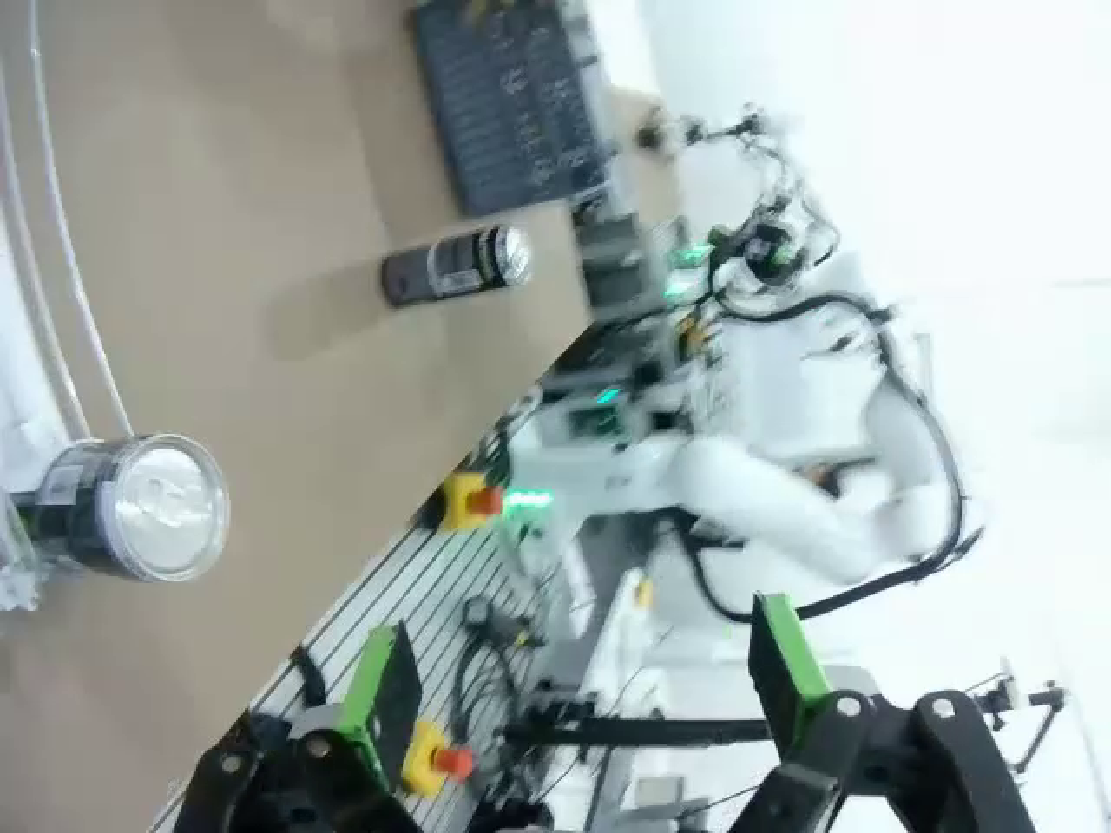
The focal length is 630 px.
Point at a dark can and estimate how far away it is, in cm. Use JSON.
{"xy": [492, 259], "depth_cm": 52.4}
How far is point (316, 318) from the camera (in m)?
0.485
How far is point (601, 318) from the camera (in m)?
2.568
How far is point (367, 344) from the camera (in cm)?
54.7
